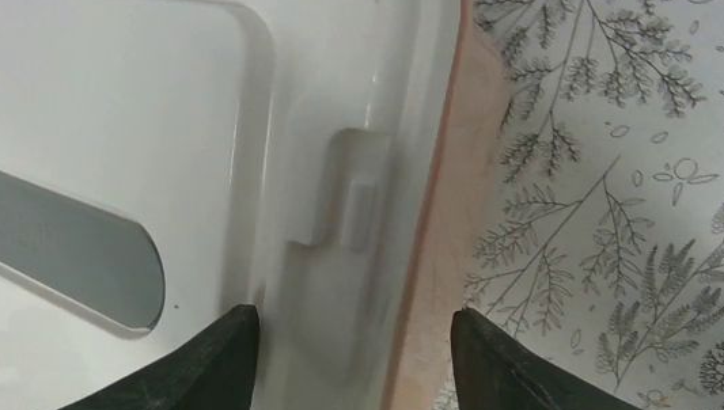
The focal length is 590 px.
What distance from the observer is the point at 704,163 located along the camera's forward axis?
232mm

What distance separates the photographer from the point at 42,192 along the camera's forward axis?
0.19m

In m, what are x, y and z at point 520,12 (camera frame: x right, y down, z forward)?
(0.069, -0.083, 0.262)

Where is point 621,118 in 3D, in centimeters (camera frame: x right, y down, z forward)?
(10.7, -3.5, 24.6)

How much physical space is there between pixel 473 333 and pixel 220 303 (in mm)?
70

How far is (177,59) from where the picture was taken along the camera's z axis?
0.508 ft

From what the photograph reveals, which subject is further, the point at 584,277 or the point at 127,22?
the point at 584,277

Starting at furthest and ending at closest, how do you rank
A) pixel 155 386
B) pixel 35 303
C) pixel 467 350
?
pixel 35 303 → pixel 467 350 → pixel 155 386

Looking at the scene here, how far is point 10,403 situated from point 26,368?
0.070 ft

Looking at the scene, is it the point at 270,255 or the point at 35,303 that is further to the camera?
the point at 35,303

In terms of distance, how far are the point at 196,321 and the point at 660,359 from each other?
0.20 meters

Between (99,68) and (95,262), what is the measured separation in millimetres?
58

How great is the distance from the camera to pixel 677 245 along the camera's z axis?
9.41 inches

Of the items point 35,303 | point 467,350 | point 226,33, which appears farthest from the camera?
point 35,303

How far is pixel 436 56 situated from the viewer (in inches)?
4.83

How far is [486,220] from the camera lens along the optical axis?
27.7 centimetres

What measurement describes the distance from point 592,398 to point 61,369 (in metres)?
0.18

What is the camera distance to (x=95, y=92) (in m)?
0.17

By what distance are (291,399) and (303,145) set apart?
0.06m

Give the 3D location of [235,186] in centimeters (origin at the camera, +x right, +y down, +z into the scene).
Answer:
(-3.2, -0.4, 14.9)

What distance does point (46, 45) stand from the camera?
0.598 ft

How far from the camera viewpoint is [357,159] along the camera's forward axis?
0.13 metres

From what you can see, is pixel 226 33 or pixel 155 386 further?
pixel 226 33
